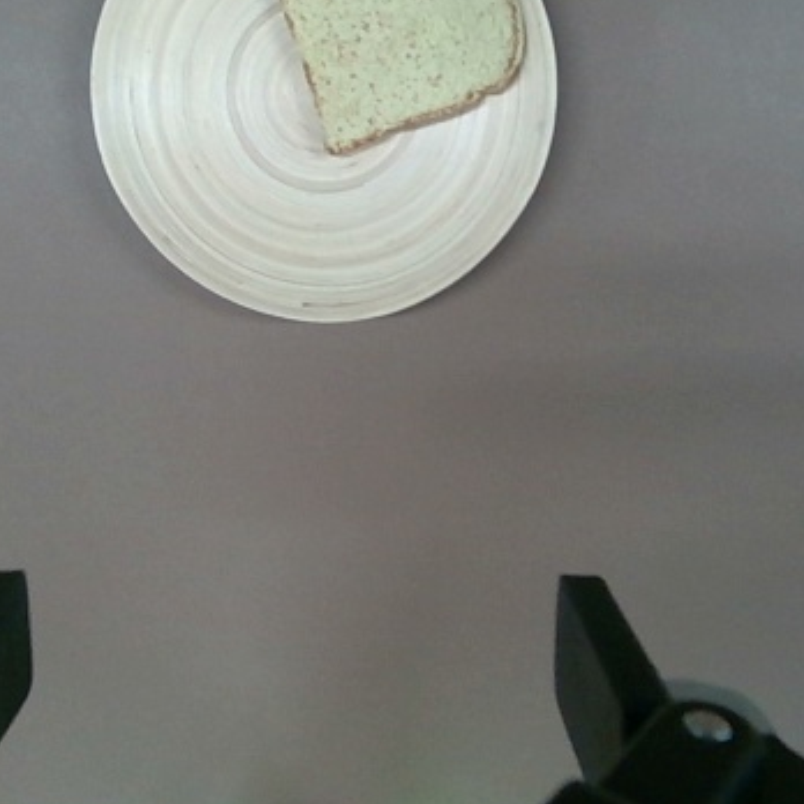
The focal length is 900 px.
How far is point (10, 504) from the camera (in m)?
0.67
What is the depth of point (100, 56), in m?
0.58
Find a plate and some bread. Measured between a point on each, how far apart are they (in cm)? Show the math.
Plate: at (299, 232), depth ≈ 61.5 cm
Bread: at (405, 35), depth ≈ 57.7 cm
Difference across the image ≈ 14.3 cm
Depth difference = 61.5 - 57.7 = 3.8 cm
Total distance = sqrt(difference across the image^2 + depth difference^2) = sqrt(14.3^2 + 3.8^2) = 14.8 cm
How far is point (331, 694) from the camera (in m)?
0.68
